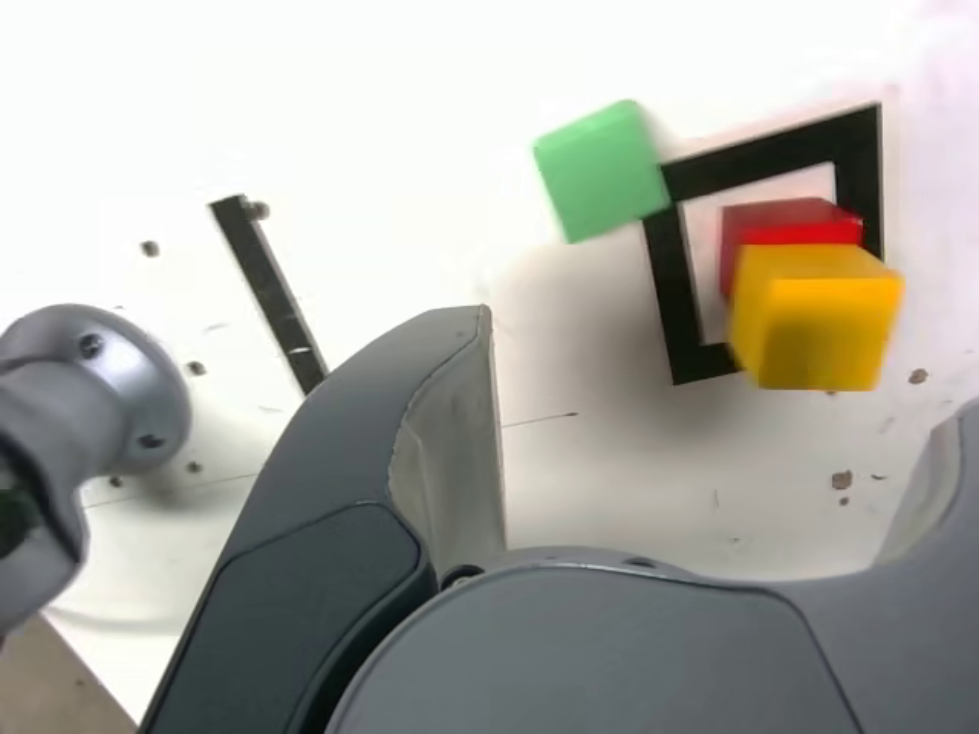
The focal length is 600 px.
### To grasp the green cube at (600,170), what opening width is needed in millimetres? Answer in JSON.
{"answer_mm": 42}

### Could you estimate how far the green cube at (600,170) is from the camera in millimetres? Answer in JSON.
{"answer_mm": 216}

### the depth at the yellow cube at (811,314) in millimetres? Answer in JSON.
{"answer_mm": 194}

